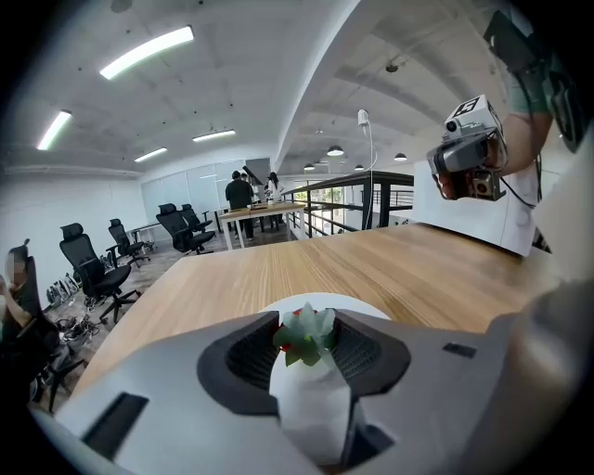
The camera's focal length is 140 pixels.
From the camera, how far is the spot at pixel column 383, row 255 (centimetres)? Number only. 27.8
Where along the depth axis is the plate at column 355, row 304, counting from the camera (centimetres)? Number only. 14.1
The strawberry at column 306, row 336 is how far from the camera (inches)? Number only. 2.9
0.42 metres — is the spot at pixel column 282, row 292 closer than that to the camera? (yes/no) yes
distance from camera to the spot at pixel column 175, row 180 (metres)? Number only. 3.867
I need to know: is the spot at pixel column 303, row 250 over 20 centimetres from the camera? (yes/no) yes
